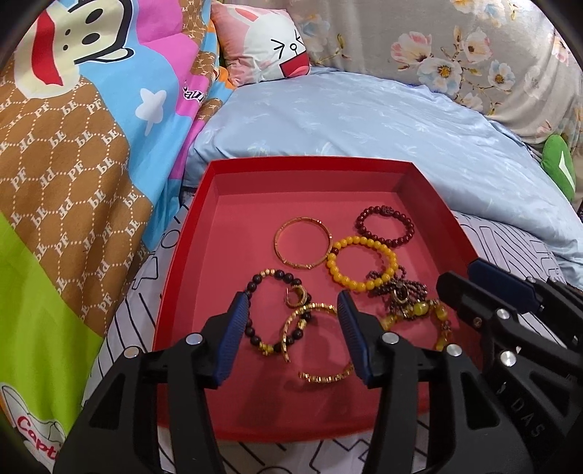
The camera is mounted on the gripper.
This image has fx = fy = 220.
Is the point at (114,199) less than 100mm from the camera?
No
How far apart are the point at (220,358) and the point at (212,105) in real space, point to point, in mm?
~435mm
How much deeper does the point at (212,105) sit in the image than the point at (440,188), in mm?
~113mm
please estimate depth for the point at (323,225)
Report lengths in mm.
~225mm
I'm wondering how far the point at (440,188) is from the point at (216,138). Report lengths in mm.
~319mm
